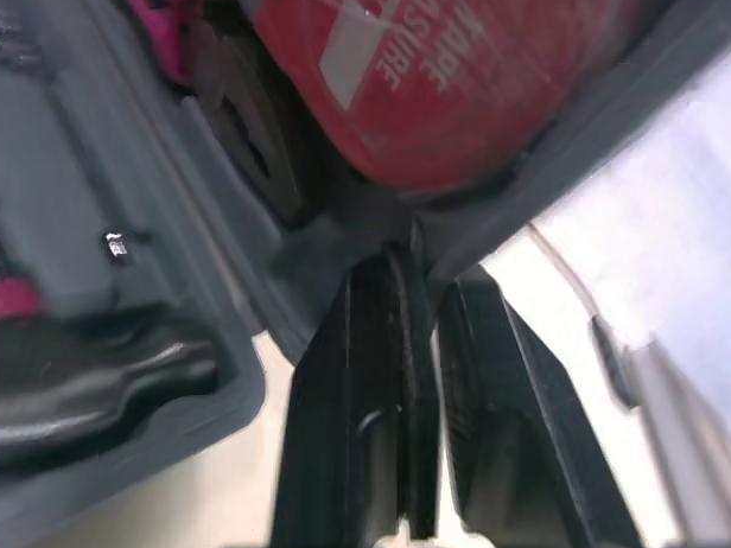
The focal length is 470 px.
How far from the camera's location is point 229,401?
104 mm

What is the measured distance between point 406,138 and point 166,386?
6.6 cm

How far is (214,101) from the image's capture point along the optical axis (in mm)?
111

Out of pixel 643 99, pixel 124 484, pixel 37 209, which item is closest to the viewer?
pixel 643 99

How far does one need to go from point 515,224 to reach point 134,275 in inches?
3.53

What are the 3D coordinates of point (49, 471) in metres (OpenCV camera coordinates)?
(-0.054, 0.034, 0.080)

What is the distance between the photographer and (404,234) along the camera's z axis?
0.092m

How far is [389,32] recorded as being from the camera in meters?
0.064

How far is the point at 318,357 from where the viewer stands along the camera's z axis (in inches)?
2.57

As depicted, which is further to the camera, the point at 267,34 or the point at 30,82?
the point at 30,82

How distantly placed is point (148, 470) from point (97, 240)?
0.056 m

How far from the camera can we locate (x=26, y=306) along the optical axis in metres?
0.099

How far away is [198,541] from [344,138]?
9.5 cm

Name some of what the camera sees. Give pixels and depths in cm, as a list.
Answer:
- red tape measure (458, 71): 6.0 cm

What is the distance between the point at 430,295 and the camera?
7.7cm

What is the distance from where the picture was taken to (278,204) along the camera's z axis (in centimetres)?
10.7

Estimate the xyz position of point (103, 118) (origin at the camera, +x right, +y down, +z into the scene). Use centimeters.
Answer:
(-6.9, -4.1, 12.4)

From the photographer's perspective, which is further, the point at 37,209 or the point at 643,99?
the point at 37,209
